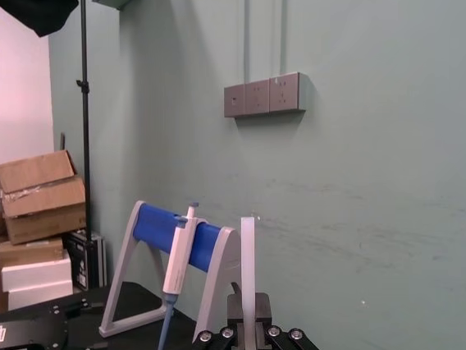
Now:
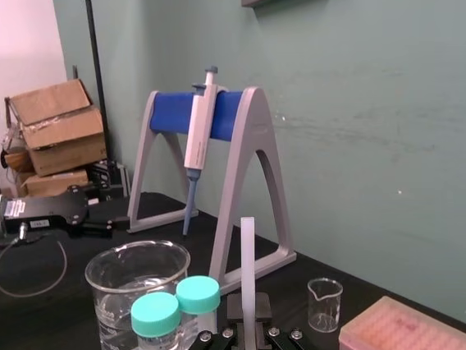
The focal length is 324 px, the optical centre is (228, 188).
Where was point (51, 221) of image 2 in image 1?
[29, 349]
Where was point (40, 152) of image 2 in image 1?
[17, 220]
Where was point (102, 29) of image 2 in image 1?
[94, 108]
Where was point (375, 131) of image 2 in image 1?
[340, 243]
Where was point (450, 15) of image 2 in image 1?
[397, 157]
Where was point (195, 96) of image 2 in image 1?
[177, 228]
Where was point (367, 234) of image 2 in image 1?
[335, 338]
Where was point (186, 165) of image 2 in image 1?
[165, 290]
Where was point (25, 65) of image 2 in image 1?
[14, 129]
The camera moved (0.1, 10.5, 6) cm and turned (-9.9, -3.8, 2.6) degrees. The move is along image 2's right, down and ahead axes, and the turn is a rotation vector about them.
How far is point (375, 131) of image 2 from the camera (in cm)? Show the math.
In image 1: (340, 243)
Lens distortion: small
Without the rotation = (340, 243) rotated by (9.9, 3.8, -2.6) degrees = (364, 182)
Parallax in y = 182 - 131 = 51 px
Pixels from centre = 182 - 188 = -6 px
Depth = (focal length · move down - pixels from centre · move ahead) / parallax = (324 · 10.5 - (-6) · 6) / 51 = (3402 - (-36)) / 51 = 3438 / 51 = 67.4 cm
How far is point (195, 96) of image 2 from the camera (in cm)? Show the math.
In image 1: (177, 228)
Lens distortion: small
Without the rotation = (177, 228) rotated by (9.9, 3.8, -2.6) degrees = (200, 173)
Parallax in y = 173 - 96 = 77 px
Pixels from centre = 173 - 188 = -15 px
Depth = (focal length · move down - pixels from centre · move ahead) / parallax = (324 · 10.5 - (-15) · 6) / 77 = (3402 - (-90)) / 77 = 3492 / 77 = 45.4 cm
